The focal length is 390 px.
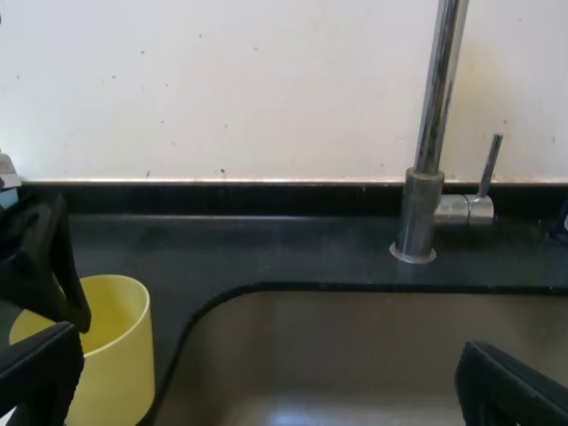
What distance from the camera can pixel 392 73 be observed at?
0.460 meters

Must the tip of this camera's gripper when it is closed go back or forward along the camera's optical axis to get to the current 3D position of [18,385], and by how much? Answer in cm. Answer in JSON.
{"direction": "back", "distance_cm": 2.9}

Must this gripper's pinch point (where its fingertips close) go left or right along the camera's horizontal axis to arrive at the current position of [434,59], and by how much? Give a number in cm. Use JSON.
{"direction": "right", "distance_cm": 13.9}

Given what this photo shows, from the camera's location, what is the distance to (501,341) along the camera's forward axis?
1.313ft

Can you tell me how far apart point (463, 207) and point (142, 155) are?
39.2cm

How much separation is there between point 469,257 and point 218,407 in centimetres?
30.5

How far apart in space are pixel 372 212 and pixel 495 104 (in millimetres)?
196

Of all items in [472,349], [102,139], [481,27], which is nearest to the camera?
[472,349]

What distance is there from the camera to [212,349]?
355mm

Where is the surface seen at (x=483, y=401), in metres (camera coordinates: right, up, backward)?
(0.044, -0.042, -0.087)

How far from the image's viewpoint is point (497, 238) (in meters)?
0.469

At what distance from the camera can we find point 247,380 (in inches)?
15.37

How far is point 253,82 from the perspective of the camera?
0.467 m

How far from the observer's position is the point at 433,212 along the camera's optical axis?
40.5 cm

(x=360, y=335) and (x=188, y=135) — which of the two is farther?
(x=188, y=135)

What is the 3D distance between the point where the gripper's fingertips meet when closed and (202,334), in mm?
265

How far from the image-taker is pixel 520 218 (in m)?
0.513

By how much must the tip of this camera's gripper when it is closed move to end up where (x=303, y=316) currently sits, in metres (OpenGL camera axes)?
(0.023, -0.074, -0.296)

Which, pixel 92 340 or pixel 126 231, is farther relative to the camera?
pixel 126 231

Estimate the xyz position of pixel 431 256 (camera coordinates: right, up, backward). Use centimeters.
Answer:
(16.1, -4.7, -43.1)

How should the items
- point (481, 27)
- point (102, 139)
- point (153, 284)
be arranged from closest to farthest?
1. point (153, 284)
2. point (481, 27)
3. point (102, 139)

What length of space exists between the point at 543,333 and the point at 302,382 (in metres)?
0.251

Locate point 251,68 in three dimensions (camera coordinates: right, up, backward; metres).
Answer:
(-0.039, 0.172, -0.461)

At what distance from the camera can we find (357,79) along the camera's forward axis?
0.464 metres

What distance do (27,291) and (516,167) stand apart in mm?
547

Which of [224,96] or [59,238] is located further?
[224,96]

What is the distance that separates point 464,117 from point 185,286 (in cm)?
38.9
